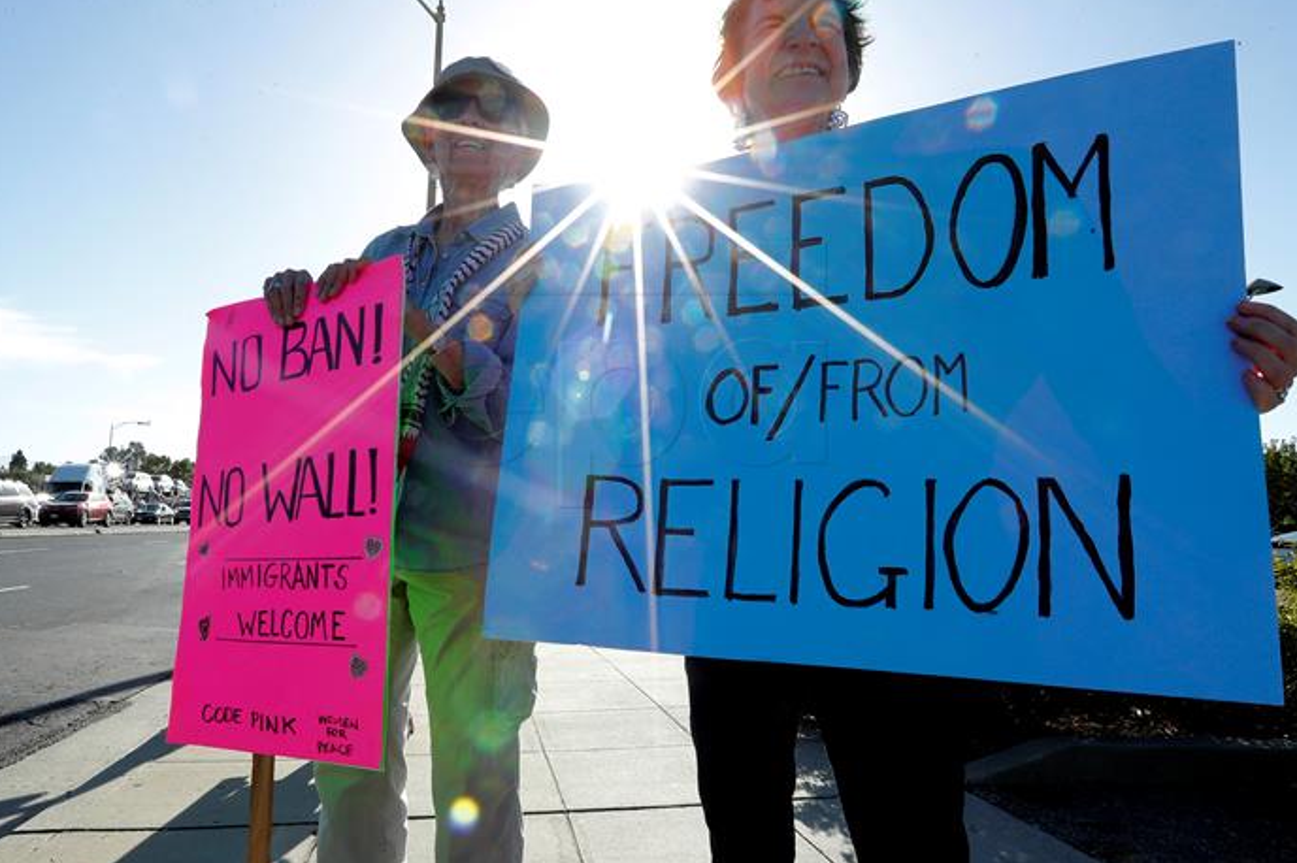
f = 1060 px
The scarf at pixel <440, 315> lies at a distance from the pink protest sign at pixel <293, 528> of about 0.41m.
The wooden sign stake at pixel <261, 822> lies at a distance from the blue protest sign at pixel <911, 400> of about 1.14m.
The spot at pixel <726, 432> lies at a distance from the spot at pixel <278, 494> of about 0.74m.
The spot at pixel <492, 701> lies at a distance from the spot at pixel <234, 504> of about 0.53m.
